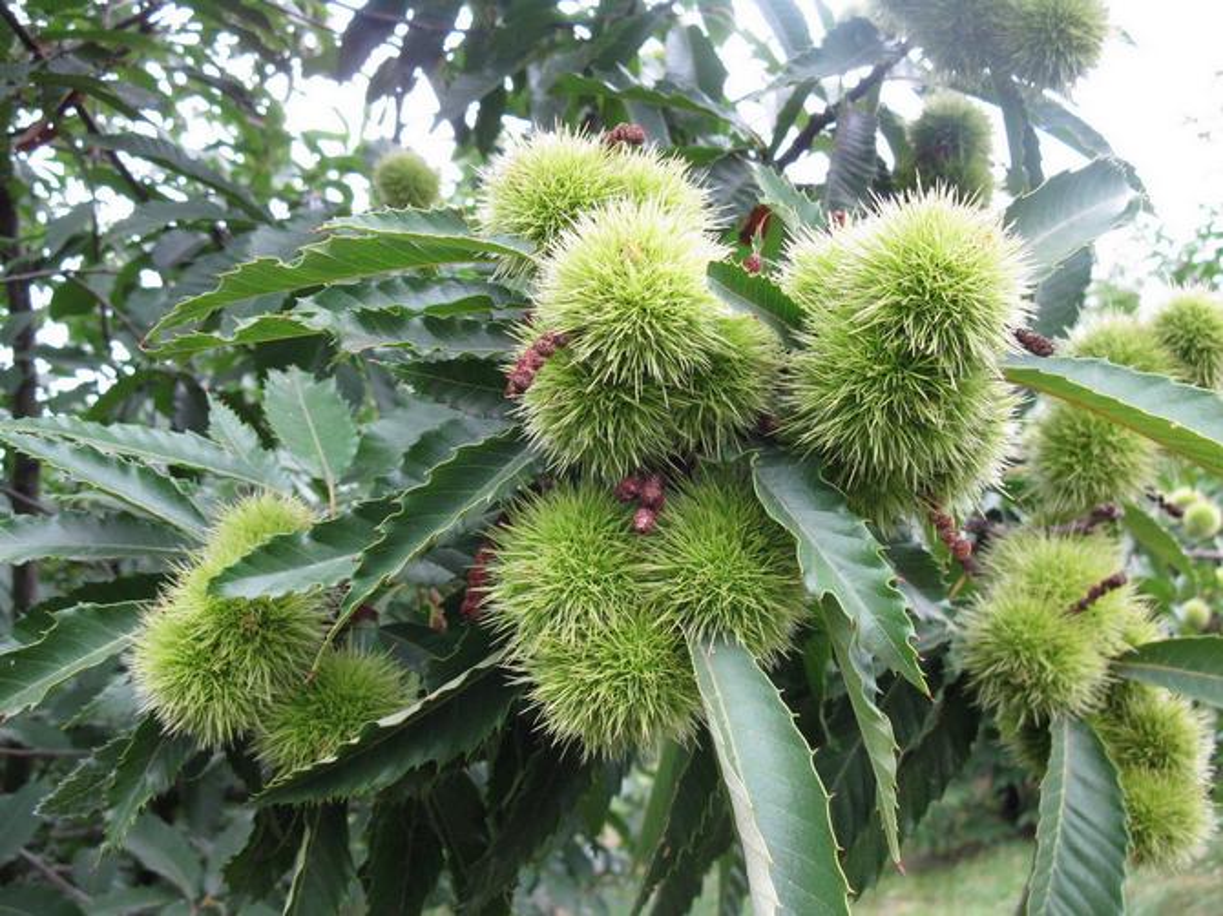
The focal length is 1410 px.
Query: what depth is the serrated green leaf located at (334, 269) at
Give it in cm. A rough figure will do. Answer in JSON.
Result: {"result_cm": 47}
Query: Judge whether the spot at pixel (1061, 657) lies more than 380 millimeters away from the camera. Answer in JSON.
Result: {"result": true}
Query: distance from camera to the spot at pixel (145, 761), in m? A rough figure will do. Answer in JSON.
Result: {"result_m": 0.48}
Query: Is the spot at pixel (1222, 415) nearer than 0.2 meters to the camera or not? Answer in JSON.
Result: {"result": false}
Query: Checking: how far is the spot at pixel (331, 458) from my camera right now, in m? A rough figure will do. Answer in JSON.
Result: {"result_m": 0.55}
